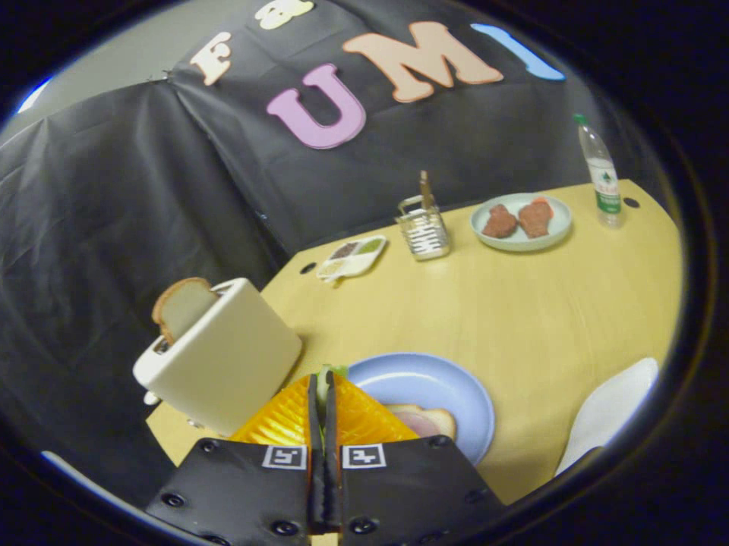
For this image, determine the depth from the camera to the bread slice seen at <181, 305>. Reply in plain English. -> Depth: 22.9 centimetres.
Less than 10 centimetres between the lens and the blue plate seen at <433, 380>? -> nope
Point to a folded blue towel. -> I don't see any folded blue towel in this image.
